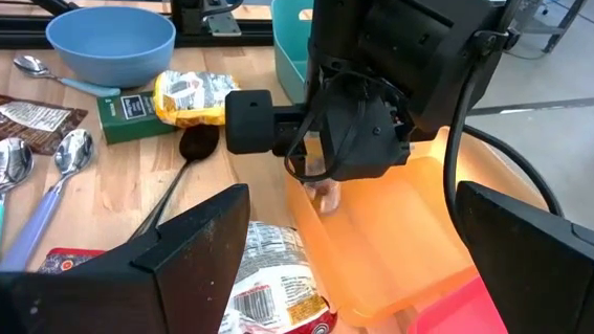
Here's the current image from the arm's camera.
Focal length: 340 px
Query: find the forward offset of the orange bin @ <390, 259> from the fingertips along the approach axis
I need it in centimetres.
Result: 19.9 centimetres or so.
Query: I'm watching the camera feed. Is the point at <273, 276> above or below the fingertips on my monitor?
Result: In the frame, the point at <273, 276> is below the fingertips.
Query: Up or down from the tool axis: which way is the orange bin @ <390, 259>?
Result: In the end effector's frame, the vertical direction toward the orange bin @ <390, 259> is down.
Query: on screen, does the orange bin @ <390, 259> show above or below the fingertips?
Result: In the image, the orange bin @ <390, 259> is below the fingertips.
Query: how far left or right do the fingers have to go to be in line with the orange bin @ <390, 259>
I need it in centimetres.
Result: Roughly 5.4 centimetres right for the orange bin @ <390, 259>.
